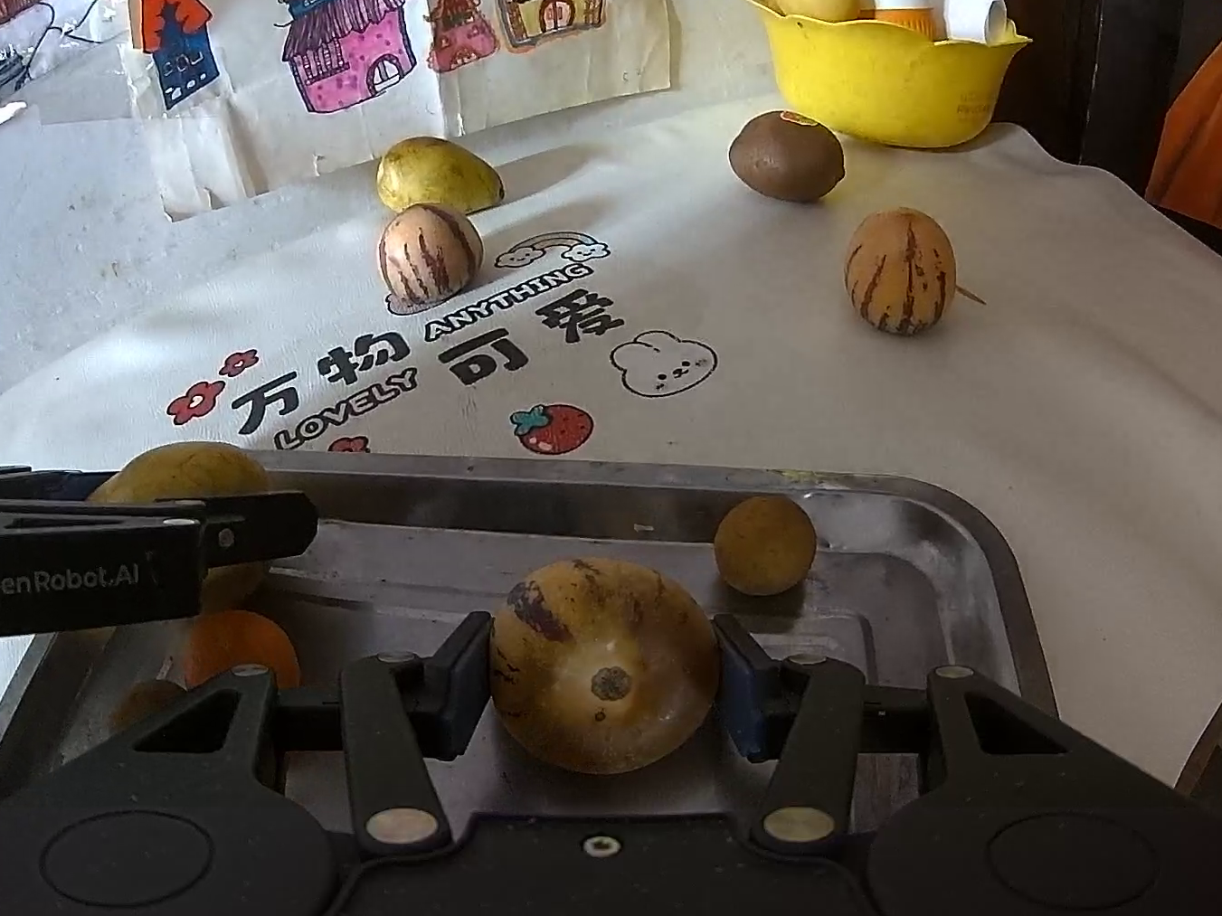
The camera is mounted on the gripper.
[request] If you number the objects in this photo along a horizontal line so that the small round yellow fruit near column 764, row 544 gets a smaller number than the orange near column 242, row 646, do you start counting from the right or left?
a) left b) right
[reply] b) right
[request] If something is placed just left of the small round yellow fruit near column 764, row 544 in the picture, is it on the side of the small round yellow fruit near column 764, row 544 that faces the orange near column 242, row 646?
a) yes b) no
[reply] a) yes
